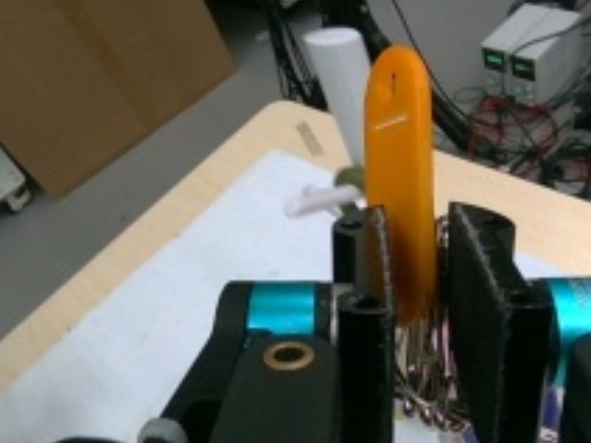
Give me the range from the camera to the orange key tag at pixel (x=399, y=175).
11.0 cm.

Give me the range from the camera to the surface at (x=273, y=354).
7.0 cm.

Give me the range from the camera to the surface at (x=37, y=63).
178.4 cm.

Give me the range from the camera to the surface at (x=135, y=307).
55.5 cm.

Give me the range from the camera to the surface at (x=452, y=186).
53.1 cm.

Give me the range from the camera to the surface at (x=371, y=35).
144.4 cm.

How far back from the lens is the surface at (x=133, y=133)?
205.7 cm.

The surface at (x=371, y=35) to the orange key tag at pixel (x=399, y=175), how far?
141.2 cm.

